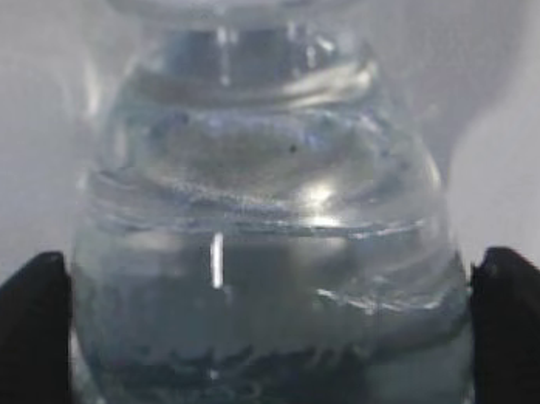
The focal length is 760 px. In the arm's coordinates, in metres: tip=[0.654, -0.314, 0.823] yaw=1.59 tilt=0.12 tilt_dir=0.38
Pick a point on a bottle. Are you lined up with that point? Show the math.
Bottle: at (271, 342)
Where the gripper would land: (270, 272)
Offset right in the image ≈ -0.001 m
Offset up in the image ≈ 0.005 m (measured in the arm's xy plane; from this camera angle, the point appears below the landing spot)
Image right, in the arm's axes = (cos(yaw), sin(yaw)) = (cos(1.59), sin(1.59)) = (-0.019, 1.000)
Image up, in the arm's axes = (-sin(yaw), cos(yaw)) = (-1.000, -0.019)
Move = offset right × image right + offset up × image up = -0.001 × (-0.019, 1.000) + 0.005 × (-1.000, -0.019) = (-0.005, -0.001) m
Target = tip + move = (0.654, -0.314) + (-0.005, -0.001) = (0.649, -0.315) m
Distance to move = √((-0.005)² + (-0.001)²) = 0.005 m
Lined up (within 0.02 m)? 0.005 < 0.02, so yes
